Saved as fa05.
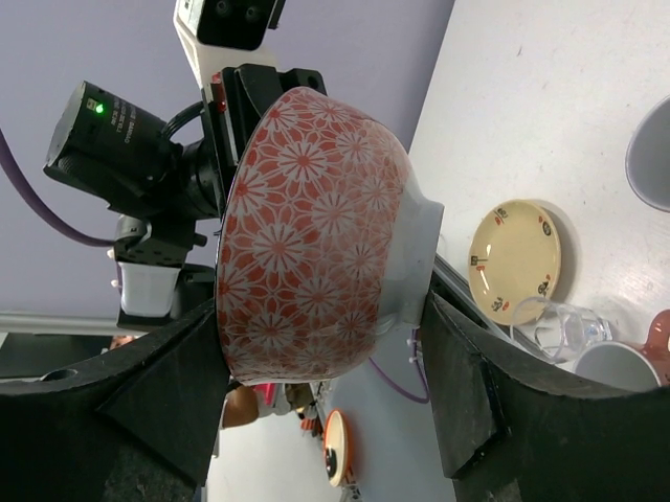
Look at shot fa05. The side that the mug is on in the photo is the right.
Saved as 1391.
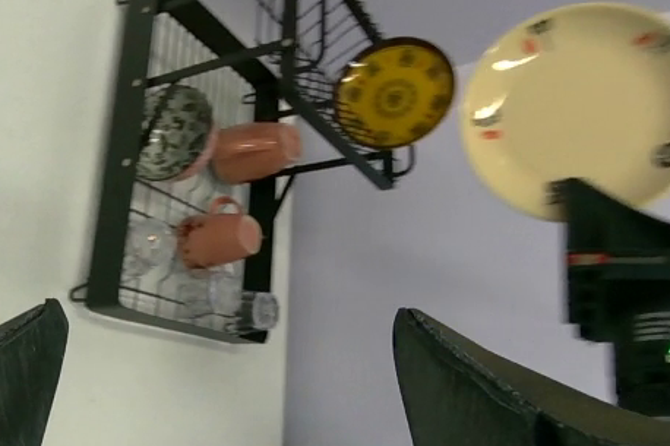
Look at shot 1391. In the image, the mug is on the left.
